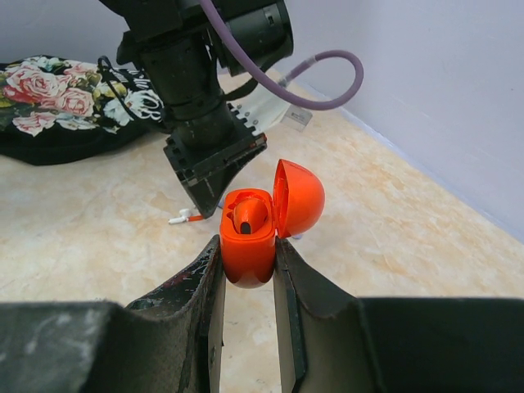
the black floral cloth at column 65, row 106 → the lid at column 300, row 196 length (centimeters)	51
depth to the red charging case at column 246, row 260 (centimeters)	11
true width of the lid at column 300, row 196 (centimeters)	2
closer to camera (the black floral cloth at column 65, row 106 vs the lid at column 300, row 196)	lid
